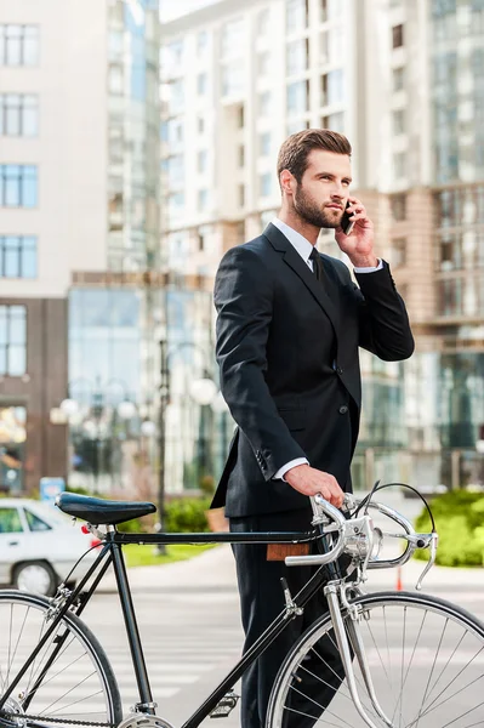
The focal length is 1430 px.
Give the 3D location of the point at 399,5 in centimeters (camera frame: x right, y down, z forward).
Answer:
(810, -1842, 7362)

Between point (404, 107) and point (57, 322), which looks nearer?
point (57, 322)

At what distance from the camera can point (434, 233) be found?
2899 inches

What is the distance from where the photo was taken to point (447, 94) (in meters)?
71.1

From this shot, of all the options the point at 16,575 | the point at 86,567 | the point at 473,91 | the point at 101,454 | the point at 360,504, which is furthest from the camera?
the point at 473,91

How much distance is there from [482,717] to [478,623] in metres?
0.39

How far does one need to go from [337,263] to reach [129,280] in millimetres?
53740

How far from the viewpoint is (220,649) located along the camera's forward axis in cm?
1064

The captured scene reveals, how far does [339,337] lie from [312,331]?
0.09 m

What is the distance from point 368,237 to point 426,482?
6405 centimetres

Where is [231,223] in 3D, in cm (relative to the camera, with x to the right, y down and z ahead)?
(-58, -748, 7650)

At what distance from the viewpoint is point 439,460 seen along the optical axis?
221 ft

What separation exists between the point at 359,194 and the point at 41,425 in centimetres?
2407

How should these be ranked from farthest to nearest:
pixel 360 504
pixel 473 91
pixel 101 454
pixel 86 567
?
1. pixel 473 91
2. pixel 101 454
3. pixel 86 567
4. pixel 360 504

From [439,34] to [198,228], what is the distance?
15991mm

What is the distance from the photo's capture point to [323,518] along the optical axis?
368 centimetres

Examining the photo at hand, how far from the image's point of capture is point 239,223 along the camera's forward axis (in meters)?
76.8

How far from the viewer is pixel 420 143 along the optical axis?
71.7 meters

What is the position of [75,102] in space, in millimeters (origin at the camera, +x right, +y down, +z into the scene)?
(-6976, -10974, 60156)

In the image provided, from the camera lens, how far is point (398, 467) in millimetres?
67438

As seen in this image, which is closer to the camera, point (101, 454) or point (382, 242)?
point (101, 454)

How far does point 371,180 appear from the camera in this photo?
73.6 m
